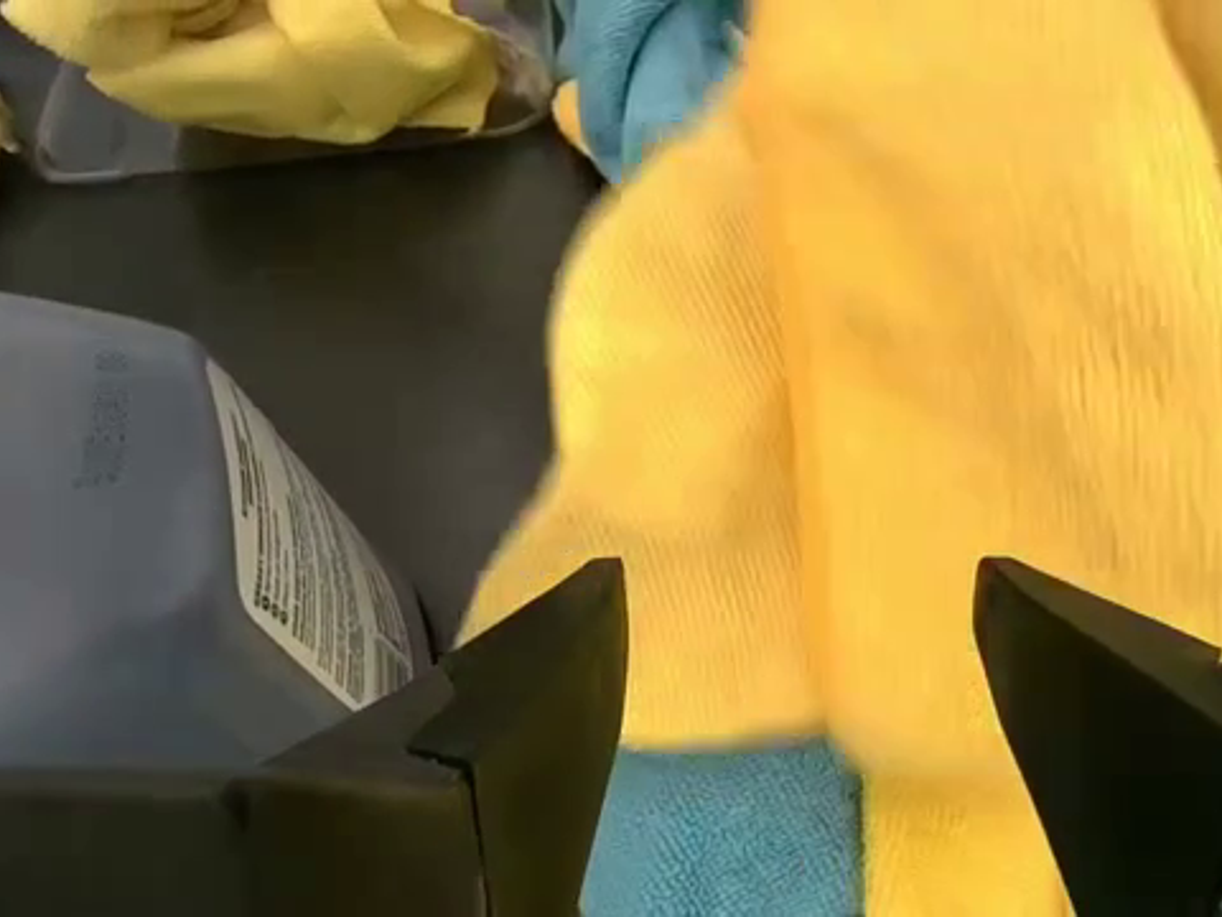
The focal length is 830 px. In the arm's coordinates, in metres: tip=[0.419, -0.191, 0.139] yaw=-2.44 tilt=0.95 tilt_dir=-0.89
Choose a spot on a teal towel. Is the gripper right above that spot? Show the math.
Teal towel: pixel (726, 841)
Going straight down, the gripper lands at: (765, 776)
Gap right in the picture ≈ -0.008 m
Gap up in the picture ≈ -0.013 m
Picture right, in the arm's axes = (cos(yaw), sin(yaw)) = (cos(-2.44), sin(-2.44)) = (-0.764, -0.645)
Picture up, in the arm's axes = (-sin(yaw), cos(yaw)) = (0.645, -0.764)
Move = gap right × picture right + gap up × picture up = -0.008 × (-0.764, -0.645) + (-0.013) × (0.645, -0.764) = (-0.002, 0.015) m
Target = tip + move = (0.419, -0.191) + (-0.002, 0.015) = (0.417, -0.176) m
Distance to move = √((-0.002)² + 0.015²) = 0.015 m
Lined up (within 0.02 m)? 0.015 < 0.02, so yes
